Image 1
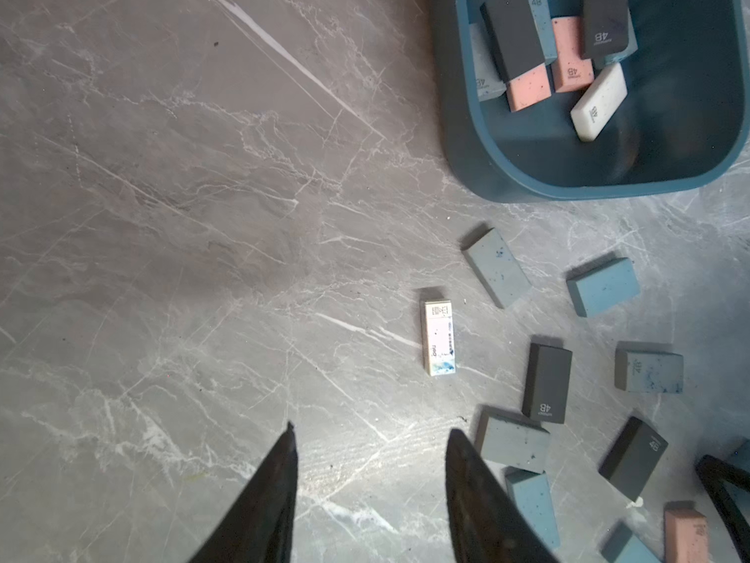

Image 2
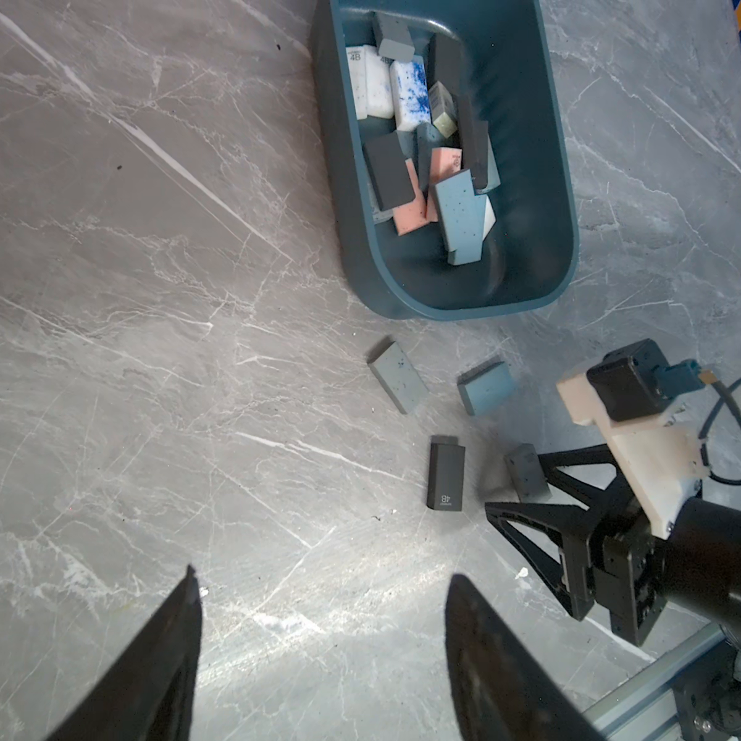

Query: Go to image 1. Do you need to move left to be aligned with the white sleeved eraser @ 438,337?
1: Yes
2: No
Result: 2
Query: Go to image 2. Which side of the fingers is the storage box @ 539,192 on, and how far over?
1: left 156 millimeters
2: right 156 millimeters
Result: 2
